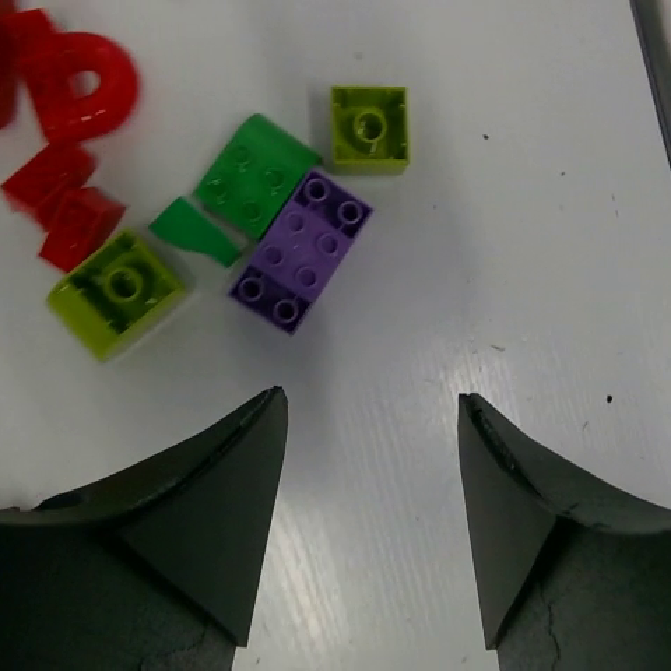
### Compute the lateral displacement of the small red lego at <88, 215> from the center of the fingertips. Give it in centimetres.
Left by 11.5 cm

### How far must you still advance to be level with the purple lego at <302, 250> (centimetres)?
Roughly 8.8 cm

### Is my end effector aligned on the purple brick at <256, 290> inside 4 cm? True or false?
False

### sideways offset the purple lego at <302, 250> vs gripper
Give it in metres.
Left by 0.032 m

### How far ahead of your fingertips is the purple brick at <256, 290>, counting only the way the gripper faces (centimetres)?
Roughly 7.4 cm

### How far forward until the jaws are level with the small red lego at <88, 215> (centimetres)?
Roughly 9.0 cm

